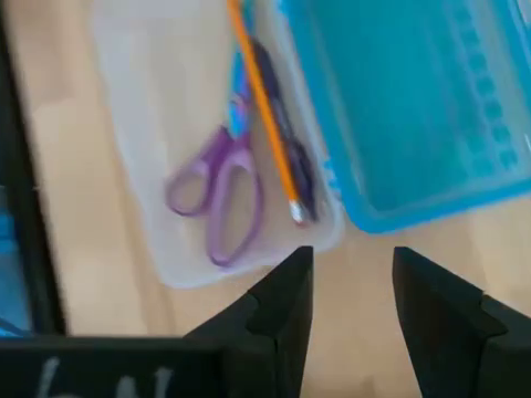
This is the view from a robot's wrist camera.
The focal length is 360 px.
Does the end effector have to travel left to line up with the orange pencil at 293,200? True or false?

true

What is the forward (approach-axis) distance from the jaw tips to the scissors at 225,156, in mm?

169 millimetres along the approach axis.

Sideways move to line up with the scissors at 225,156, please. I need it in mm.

Something like 83 millimetres left.

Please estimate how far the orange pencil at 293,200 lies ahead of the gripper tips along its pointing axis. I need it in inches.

Around 5.7 inches forward.

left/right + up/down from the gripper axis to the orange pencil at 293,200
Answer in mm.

It's 30 millimetres left and 35 millimetres down.

